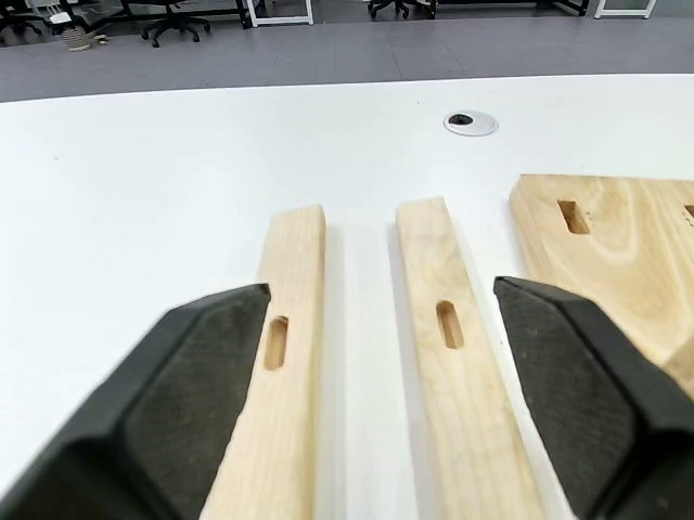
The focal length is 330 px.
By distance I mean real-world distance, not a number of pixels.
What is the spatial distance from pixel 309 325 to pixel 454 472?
0.331 feet

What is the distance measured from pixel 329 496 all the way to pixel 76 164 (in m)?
0.417

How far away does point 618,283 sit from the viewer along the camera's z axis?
19.6 centimetres

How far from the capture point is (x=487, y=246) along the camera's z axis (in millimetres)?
254

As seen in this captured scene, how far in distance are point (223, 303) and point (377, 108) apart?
412 millimetres

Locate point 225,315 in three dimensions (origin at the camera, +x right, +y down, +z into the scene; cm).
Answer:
(-3.1, 0.9, 7.4)

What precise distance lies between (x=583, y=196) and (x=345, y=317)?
201 millimetres

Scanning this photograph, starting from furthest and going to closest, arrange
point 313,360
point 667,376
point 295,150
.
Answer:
point 295,150 > point 313,360 > point 667,376

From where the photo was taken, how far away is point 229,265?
0.817ft

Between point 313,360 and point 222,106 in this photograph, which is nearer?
point 313,360

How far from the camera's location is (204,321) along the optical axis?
0.219ft

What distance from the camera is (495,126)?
0.387 meters

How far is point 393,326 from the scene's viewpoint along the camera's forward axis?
0.689ft

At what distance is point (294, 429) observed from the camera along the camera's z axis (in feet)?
0.491

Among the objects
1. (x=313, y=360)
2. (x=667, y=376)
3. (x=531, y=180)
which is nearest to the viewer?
(x=667, y=376)

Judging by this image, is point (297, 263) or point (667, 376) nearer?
point (667, 376)

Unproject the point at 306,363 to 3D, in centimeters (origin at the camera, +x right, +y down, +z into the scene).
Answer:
(-3.0, 4.6, 17.2)

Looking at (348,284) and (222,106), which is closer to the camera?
(348,284)

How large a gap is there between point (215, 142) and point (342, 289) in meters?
0.265

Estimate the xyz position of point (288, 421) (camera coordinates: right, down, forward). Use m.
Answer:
(-0.034, 0.068, 0.152)

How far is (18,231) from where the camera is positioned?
0.281 meters

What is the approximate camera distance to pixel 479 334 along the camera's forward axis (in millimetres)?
176

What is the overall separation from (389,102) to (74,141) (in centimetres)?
38.3
